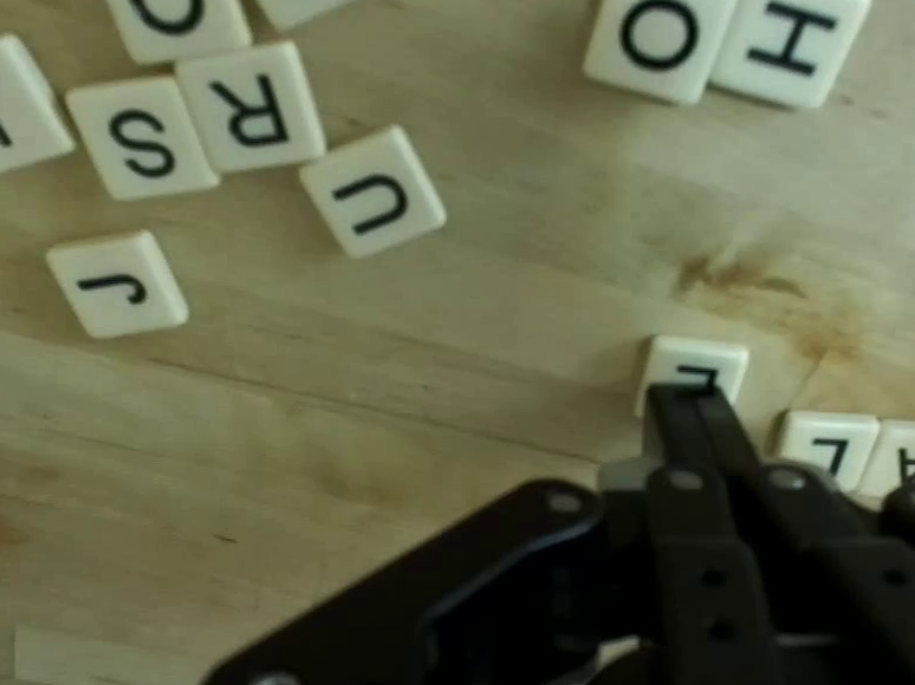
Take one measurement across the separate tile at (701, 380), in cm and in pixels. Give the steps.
True span ≈ 2.0 cm
Opposite edges: (642, 375), (743, 385)
Apparent span = √((743 - 642)² + (385 - 375)²) = 101 px
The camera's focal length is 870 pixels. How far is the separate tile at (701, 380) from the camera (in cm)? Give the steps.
Depth = focal length × true span / apparent span = 870 × 2.0 / 101 = 17.2 cm
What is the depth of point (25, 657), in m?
0.225
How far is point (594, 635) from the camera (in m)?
0.124
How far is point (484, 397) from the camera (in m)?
0.174
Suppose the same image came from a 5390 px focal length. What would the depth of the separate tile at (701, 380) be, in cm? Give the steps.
Depth = focal length × true span / apparent span = 5390 × 2.0 / 101 = 106.7 cm
